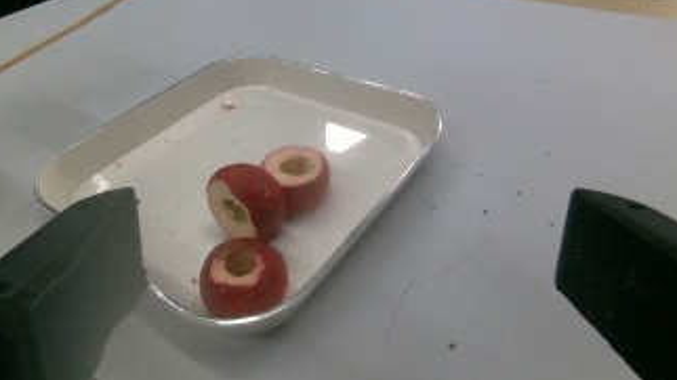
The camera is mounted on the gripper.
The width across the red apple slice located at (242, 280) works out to 0.028m.
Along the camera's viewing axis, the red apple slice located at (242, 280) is 0.147m out.
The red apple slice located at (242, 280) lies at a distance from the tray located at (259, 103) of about 0.141m.
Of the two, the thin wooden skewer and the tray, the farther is the thin wooden skewer.
